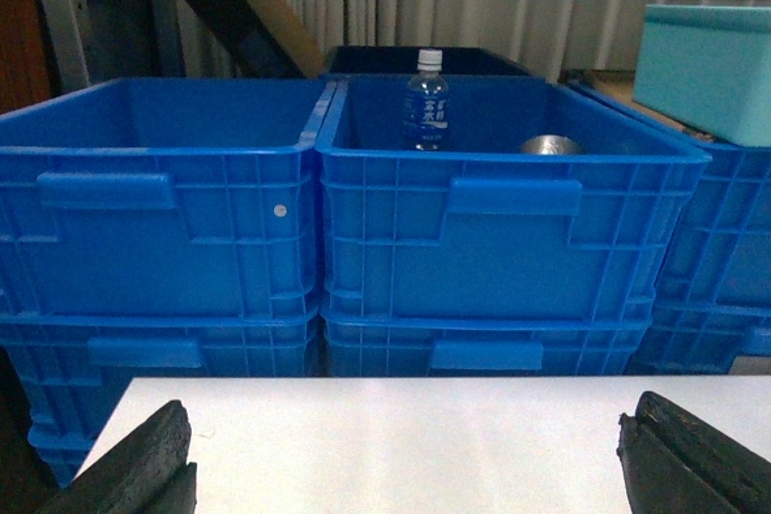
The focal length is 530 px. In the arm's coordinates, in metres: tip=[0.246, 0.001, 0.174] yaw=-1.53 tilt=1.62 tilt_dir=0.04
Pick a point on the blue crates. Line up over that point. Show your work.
Blue crates: pixel (332, 238)
Spot straight below the gripper: below the image
Gap right in the image ≈ -0.035 m
Gap up in the image ≈ 0.344 m
Image right, in the arm's axes = (cos(yaw), sin(yaw)) = (cos(-1.53), sin(-1.53)) = (0.041, -0.999)
Image up, in the arm's axes = (-sin(yaw), cos(yaw)) = (0.999, 0.041)
Move = gap right * image right + gap up * image up = -0.035 * (0.041, -0.999) + 0.344 * (0.999, 0.041) = (0.342, 0.049) m
Goal = tip + move = (0.246, 0.001) + (0.342, 0.049) = (0.588, 0.050) m
Length of the move = sqrt(0.342^2 + 0.049^2) = 0.345 m
Lined up before moving (within 0.02 m)? 0.345 >= 0.02, so no
